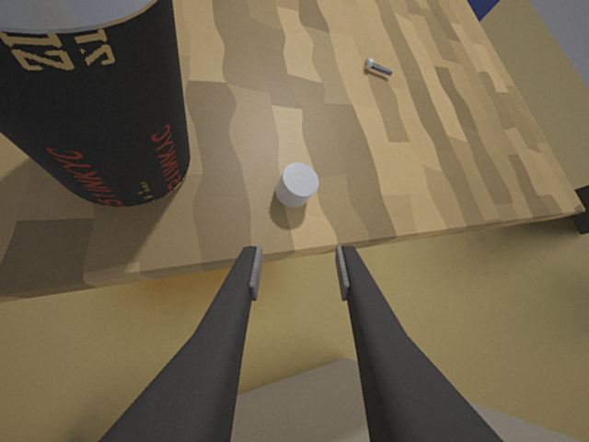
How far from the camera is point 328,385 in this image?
2.415 feet

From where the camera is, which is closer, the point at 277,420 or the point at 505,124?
the point at 505,124

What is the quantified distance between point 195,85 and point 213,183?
0.285 ft

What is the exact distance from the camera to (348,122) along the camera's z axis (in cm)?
23.1

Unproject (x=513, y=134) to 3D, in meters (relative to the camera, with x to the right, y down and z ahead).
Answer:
(0.303, -0.119, 0.330)

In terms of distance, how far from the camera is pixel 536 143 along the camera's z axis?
0.344 metres

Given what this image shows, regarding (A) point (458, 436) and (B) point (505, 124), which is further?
(B) point (505, 124)

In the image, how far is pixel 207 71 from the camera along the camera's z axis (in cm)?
19.7

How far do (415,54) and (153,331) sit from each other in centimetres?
97.4

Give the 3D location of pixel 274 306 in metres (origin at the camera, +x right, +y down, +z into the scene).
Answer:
(-0.077, 0.333, 0.936)

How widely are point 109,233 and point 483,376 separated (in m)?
1.598

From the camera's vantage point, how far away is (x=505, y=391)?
1151mm

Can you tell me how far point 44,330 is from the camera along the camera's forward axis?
70.4 cm

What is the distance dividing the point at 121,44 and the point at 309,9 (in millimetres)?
288

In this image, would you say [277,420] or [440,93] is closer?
[440,93]

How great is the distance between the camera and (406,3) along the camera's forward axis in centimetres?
35.6

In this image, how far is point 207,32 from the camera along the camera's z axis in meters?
0.211
